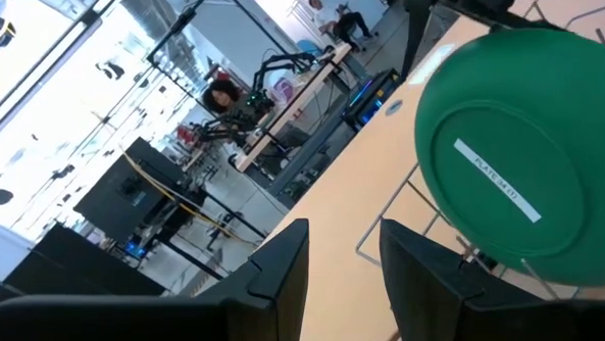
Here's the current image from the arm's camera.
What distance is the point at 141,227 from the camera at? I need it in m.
2.42

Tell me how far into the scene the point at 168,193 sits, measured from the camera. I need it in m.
2.27

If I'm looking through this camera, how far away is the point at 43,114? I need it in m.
3.45

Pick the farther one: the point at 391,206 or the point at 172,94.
point at 172,94

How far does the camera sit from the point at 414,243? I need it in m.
0.08

